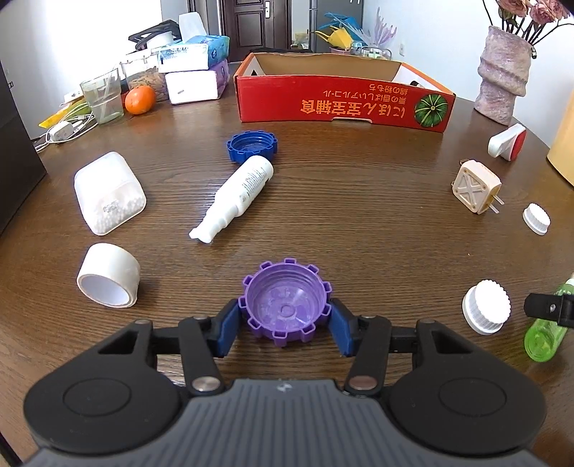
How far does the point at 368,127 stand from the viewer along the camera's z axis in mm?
351

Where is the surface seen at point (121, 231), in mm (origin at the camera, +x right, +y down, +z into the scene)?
(-156, -8, 221)

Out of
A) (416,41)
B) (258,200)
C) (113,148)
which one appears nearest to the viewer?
(258,200)

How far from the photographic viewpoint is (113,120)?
0.431m

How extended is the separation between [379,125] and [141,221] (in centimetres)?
34.0

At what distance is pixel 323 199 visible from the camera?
0.803ft

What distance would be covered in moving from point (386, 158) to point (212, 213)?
215 millimetres

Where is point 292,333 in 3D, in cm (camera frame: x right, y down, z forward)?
(0.4, 5.0, 13.8)

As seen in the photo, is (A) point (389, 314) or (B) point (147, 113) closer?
(A) point (389, 314)

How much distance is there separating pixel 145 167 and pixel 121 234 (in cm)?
11.5

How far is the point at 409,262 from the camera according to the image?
0.642 feet

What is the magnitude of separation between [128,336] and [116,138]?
424 mm

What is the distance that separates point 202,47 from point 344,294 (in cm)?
45.4

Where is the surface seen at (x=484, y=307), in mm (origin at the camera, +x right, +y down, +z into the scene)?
(140, 47, 147)

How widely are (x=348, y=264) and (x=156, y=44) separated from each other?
56.4 centimetres

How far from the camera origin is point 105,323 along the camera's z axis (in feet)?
0.522

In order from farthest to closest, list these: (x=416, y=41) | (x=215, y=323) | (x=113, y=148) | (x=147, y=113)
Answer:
(x=416, y=41) > (x=147, y=113) > (x=113, y=148) > (x=215, y=323)

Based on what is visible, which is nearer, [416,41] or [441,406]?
[441,406]

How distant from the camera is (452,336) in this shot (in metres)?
0.078

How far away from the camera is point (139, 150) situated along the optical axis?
326 mm

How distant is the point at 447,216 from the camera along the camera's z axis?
230 millimetres

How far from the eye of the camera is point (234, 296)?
179mm
